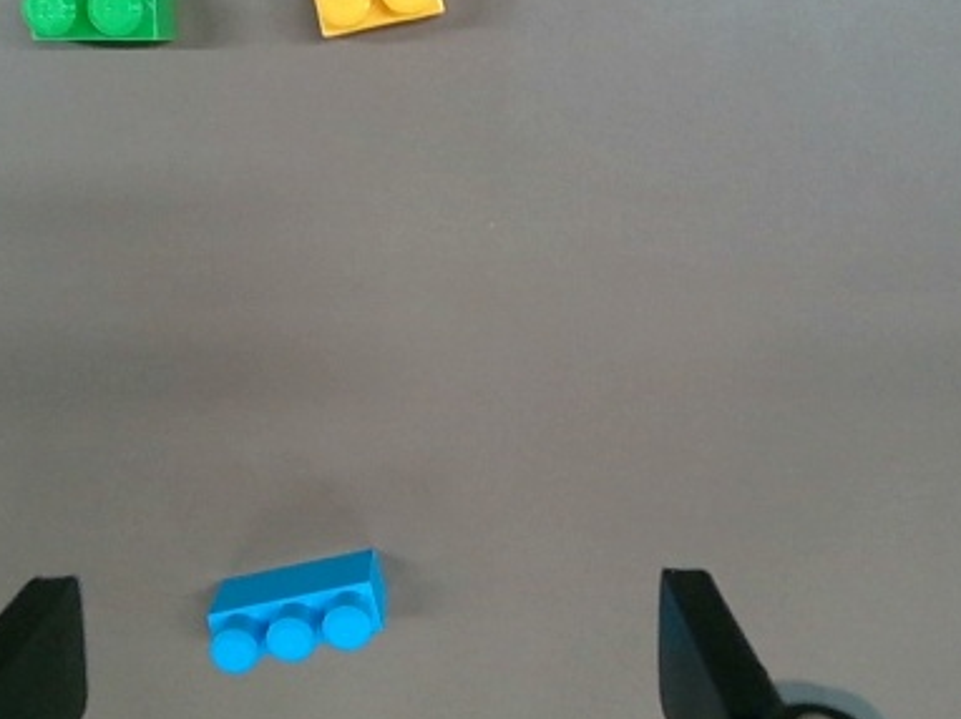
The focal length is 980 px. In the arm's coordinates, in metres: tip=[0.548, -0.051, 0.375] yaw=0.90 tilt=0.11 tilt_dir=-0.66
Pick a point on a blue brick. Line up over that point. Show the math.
Blue brick: pixel (293, 612)
Going straight down, the gripper lands at: (418, 200)
Gap right in the picture ≈ -0.075 m
Gap up in the picture ≈ -0.221 m
Picture right, in the arm's axes = (cos(yaw), sin(yaw)) = (cos(0.90), sin(0.90)) = (0.622, 0.783)
Picture up, in the arm's axes = (-sin(yaw), cos(yaw)) = (-0.783, 0.622)
Move = gap right · picture right + gap up · picture up = -0.075 · (0.622, 0.783) + (-0.221) · (-0.783, 0.622) = (0.126, -0.196) m
Target = tip + move = (0.548, -0.051) + (0.126, -0.196) = (0.674, -0.247) m
Distance to move = √(0.126² + (-0.196)²) = 0.233 m
Already lined up (within 0.02 m)? 0.233 ≥ 0.02, so no
